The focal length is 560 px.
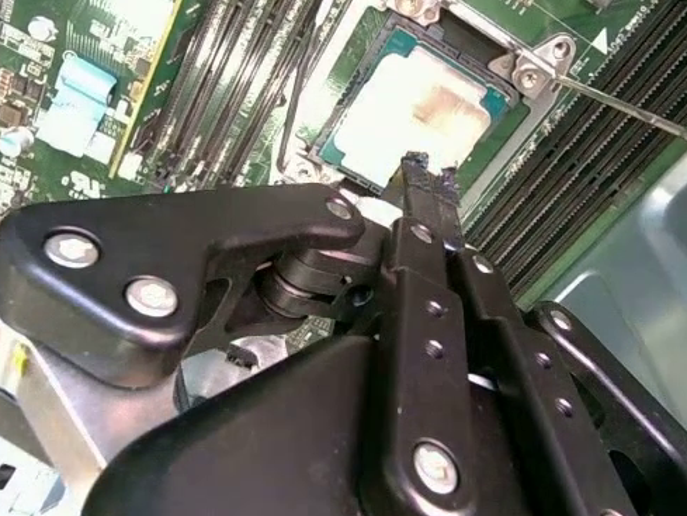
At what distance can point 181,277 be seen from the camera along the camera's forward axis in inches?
3.02

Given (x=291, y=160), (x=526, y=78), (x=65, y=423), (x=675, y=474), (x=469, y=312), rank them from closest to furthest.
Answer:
(x=65, y=423), (x=675, y=474), (x=469, y=312), (x=526, y=78), (x=291, y=160)

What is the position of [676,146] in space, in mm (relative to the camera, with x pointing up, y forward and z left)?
(40, 191, -119)

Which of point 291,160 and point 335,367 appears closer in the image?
point 335,367

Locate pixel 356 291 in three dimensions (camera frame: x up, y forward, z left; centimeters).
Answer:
(-0.7, 11.5, -0.3)

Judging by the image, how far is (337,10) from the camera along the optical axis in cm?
17.2

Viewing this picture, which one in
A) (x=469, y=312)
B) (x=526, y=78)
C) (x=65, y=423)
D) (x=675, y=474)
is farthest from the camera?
(x=526, y=78)

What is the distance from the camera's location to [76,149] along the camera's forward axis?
0.658ft

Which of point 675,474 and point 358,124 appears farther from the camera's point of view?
point 358,124

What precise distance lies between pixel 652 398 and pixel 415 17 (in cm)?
12.5

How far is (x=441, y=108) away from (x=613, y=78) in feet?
0.187

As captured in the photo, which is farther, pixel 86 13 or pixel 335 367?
pixel 86 13

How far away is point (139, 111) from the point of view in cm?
16.6

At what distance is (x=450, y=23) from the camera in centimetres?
17.2

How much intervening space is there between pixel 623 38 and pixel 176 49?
0.462 ft

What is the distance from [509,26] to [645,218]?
0.089 metres

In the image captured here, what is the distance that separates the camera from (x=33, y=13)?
0.593 ft

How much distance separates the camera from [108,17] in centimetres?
18.0

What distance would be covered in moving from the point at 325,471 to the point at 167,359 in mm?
24

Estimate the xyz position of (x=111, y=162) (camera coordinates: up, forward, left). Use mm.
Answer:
(36, 212, 87)

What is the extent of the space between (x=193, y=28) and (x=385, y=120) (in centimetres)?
6.7

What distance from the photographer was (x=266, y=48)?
0.180 metres

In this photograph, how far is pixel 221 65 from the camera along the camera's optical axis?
7.24 inches
